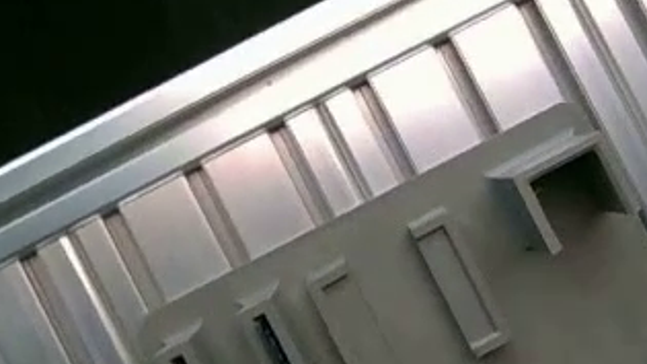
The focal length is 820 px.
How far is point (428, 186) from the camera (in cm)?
34.2
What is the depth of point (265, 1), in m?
1.170
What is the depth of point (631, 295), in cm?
34.1
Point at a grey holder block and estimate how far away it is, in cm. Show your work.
Pixel: (442, 247)
Edge pixels: (425, 215), (494, 348)
Size in the image = √((494 − 425)² + (348 − 215)²) = 150 px
Physical size ≈ 6.0 cm
Distance = focal length × physical size / size in the image = 820 × 6.0 / 150 = 32.8 cm
